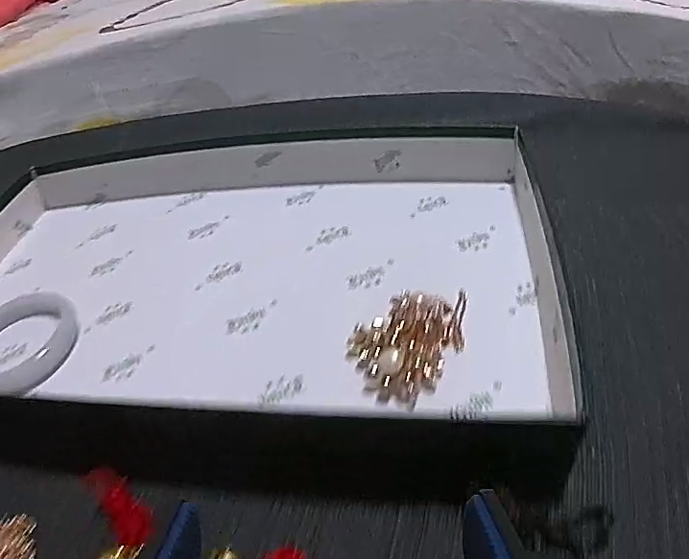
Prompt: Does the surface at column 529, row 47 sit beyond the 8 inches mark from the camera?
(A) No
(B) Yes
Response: B

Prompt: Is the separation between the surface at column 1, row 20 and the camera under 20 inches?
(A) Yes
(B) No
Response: B

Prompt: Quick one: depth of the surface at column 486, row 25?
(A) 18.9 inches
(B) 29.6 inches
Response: A

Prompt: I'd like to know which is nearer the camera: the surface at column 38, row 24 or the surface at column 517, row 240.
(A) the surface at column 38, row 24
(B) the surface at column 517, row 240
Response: B

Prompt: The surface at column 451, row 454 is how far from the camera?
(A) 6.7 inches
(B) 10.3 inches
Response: A

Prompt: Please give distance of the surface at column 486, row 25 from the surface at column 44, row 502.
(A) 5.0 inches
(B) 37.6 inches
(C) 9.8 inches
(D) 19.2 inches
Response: D

